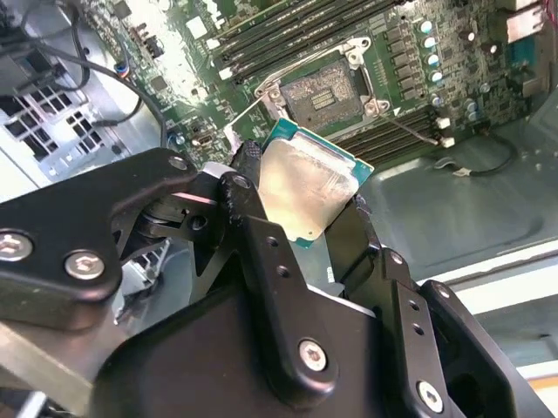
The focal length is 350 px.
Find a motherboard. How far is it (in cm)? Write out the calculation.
Pixel: (343, 69)
Opposite edges: (135, 84), (545, 84)
Size in the image = 545 − 135 = 410 px
Actual size ≈ 32.9 cm
Depth = focal length × actual size ÷ size in the image = 350 × 32.9 ÷ 410 = 28.1 cm
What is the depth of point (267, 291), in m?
0.071
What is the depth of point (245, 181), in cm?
11.5
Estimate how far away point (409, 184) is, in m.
0.315
